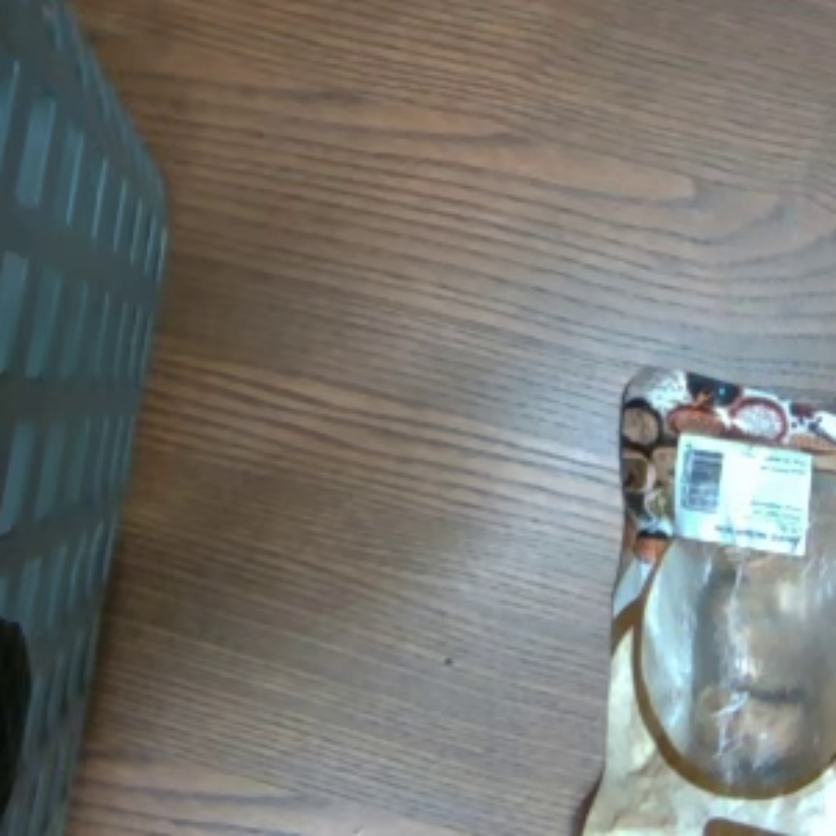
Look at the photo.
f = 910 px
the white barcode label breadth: 48 mm
